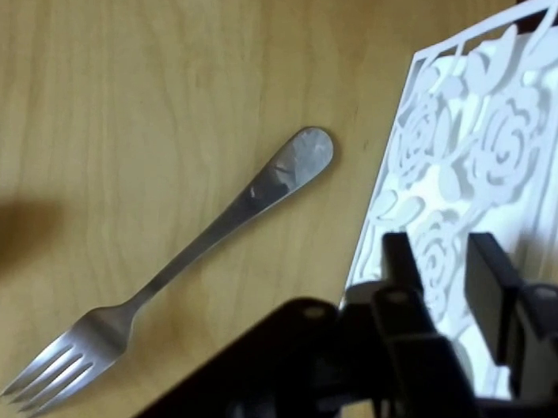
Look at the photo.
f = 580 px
Estimate the distance between the camera and the fork at (184, 258). Tell me briefly.
Answer: 307 mm from the camera.
From where this photo was taken, how far away is the white holder at (508, 124)? Tell me briefly.
Answer: Roughly 192 mm from the viewpoint.
What depth would a depth sensor at the camera report for the surface at (62, 114)? Tell me briefly.
Answer: 296 mm or so.
How far is the fork at (184, 258) to the surface at (94, 239)? Tell me briefly.
Answer: Best guess: 45 mm.
